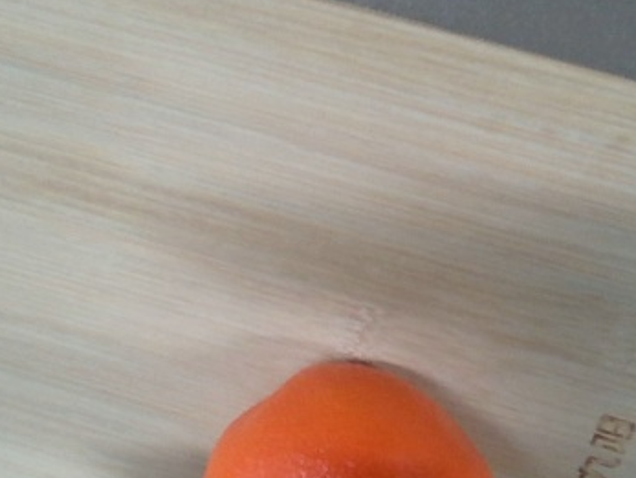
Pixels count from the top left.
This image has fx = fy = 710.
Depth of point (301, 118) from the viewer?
0.189m.
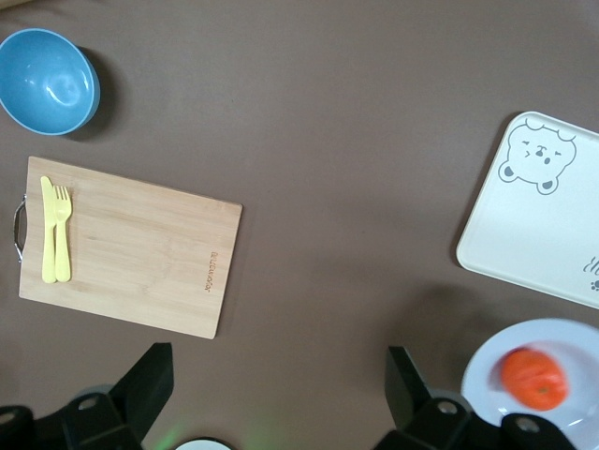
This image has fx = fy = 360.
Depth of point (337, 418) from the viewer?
0.674m.
